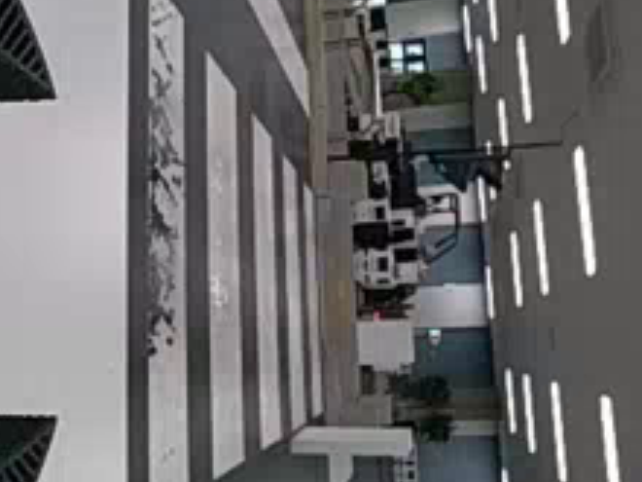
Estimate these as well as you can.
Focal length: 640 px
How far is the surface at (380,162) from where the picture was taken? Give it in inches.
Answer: 366.0
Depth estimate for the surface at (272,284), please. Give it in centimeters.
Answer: 459.1
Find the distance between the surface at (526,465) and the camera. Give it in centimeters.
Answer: 1078.6
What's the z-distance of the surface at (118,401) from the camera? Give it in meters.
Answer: 0.636
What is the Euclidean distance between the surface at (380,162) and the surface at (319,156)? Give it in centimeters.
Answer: 270.4
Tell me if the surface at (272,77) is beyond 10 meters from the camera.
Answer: Nope
